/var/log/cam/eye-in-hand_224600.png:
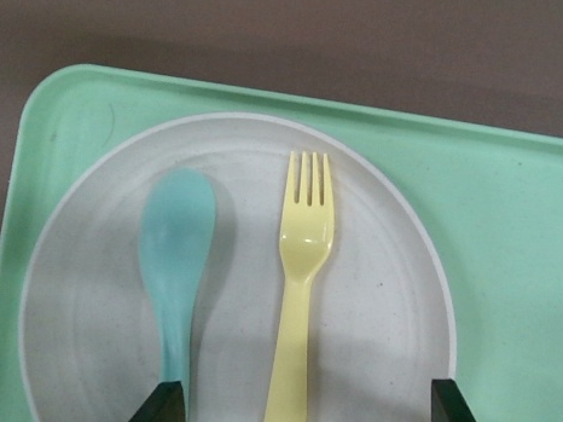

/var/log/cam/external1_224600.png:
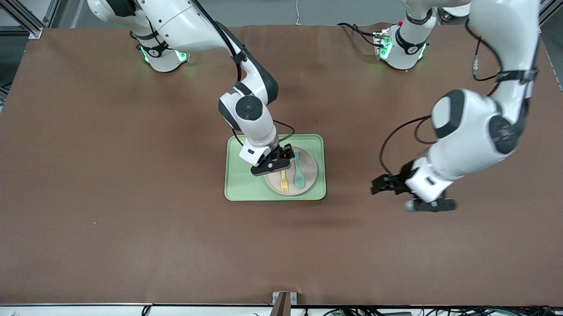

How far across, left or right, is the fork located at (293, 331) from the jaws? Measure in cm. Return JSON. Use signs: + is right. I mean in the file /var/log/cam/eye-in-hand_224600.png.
{"right_cm": -1.0}
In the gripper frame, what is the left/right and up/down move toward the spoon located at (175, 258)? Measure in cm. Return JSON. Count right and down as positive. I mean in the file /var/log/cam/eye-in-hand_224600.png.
{"right_cm": -6.3, "down_cm": -3.8}
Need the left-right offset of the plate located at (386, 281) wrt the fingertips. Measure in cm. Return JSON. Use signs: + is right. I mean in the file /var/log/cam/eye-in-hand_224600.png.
{"right_cm": 3.3}
